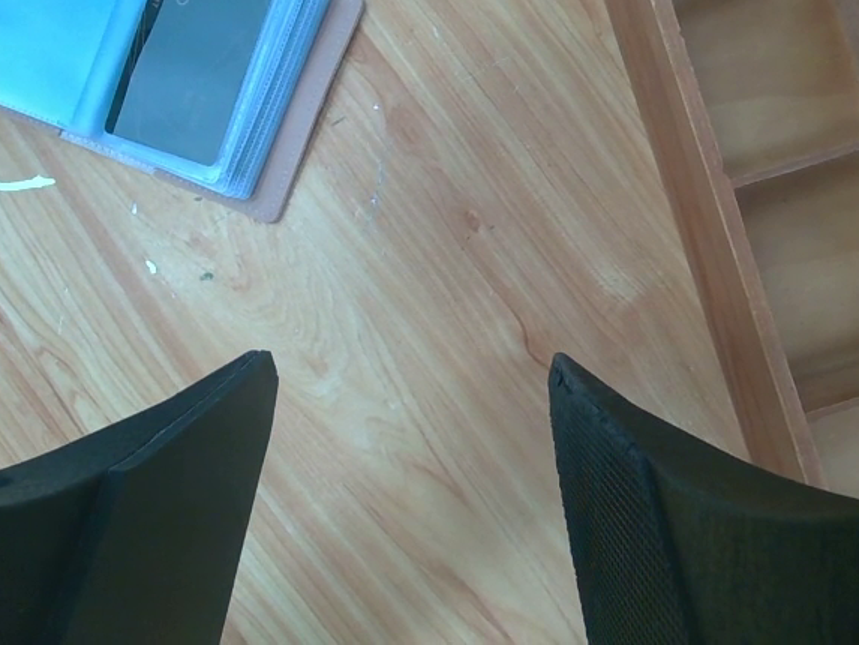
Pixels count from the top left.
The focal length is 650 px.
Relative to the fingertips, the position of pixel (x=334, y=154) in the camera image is higher.
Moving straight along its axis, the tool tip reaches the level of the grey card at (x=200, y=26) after 0.165 m.
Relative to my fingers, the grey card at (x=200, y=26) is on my left.
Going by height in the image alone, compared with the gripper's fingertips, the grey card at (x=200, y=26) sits higher.
